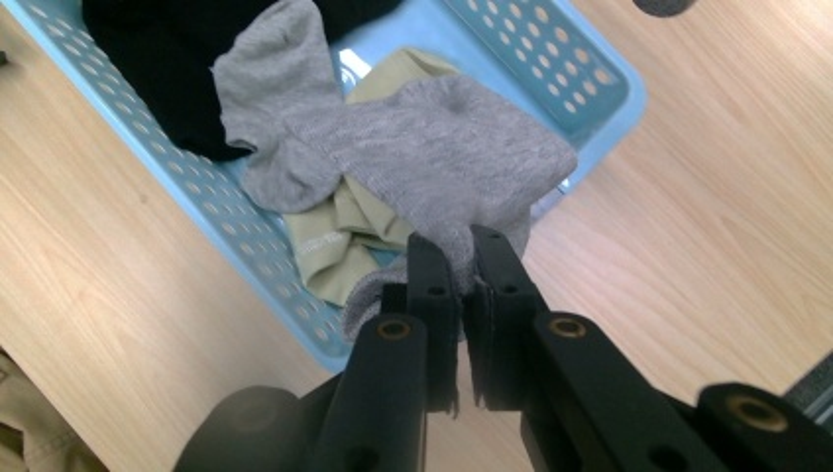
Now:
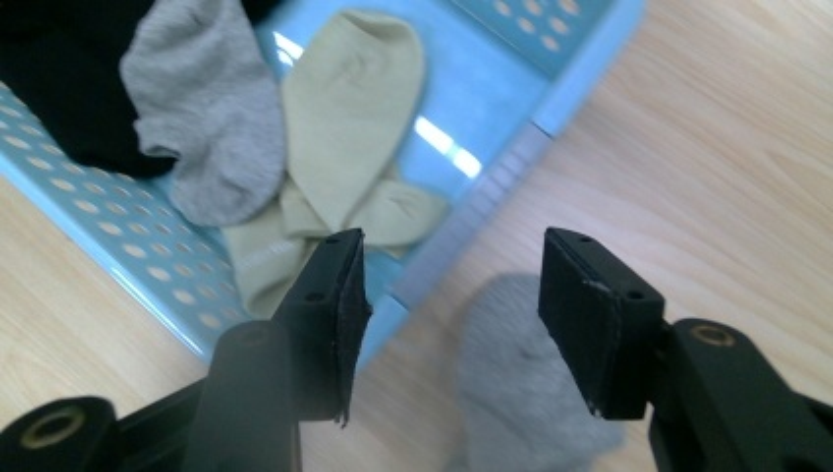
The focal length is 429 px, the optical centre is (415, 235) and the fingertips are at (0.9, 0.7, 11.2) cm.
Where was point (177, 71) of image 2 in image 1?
[263, 79]
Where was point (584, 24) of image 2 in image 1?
[602, 107]
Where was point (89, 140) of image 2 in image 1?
[187, 129]
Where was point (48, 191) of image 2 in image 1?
[169, 173]
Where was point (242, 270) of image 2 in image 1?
[302, 252]
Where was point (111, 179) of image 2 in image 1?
[198, 162]
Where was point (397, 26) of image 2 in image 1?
[450, 71]
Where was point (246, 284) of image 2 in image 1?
[305, 264]
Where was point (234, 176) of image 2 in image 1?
[300, 173]
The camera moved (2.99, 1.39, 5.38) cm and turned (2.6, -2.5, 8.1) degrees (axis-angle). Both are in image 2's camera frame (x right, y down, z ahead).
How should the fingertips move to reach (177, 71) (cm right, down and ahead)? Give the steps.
Match in image 1: (263, 79)
Lens distortion: small
Without the rotation = (263, 79) rotated by (-2.6, 2.5, -8.1) degrees = (267, 124)
Parallax in x = 267 - 177 = 90 px
Pixels from centre = 267 - 415 = -148 px
Depth = (focal length · move right - pixels from centre · move ahead) / parallax = (429 · 2.99 - (-148) · 5.38) / 90 = (1282.71 - (-796.24)) / 90 = 2078.95 / 90 = 23.1 cm
Right of the camera ≈ -13.0 cm
Down from the camera ≈ -8.9 cm
From the fingertips = (right, down, depth) - fingertips = (-13.0, -8.9, 23.1) - (0.9, 0.7, 11.2) = (-13.9, -9.6, 11.9) cm
Would closing now pinch that exact spot? no
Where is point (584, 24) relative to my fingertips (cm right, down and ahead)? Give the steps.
Match in image 1: (602, 107)
Lens distortion: small
Without the rotation = (602, 107) rotated by (-2.6, 2.5, -8.1) degrees = (603, 99)
Parallax in y = 99 - 24 = 75 px
Pixels from centre = 99 - 235 = -136 px
Depth = (focal length · move down - pixels from centre · move ahead) / parallax = (429 · 1.39 - (-136) · 5.38) / 75 = (596.31 - (-731.68)) / 75 = 1327.99 / 75 = 17.7 cm
Right of the camera = (x - centre x) · depth / focal length = (584 - 415) · 17.7 / 429 = 7.0 cm
Down from the camera = (y - centre y) · depth / focal length = (24 - 235) · 17.7 / 429 = -8.7 cm
From the fingertips = (right, down, depth) - fingertips = (7.0, -8.7, 17.7) - (0.9, 0.7, 11.2) = (6.1, -9.4, 6.5) cm
Would closing now pinch that exact spot? no
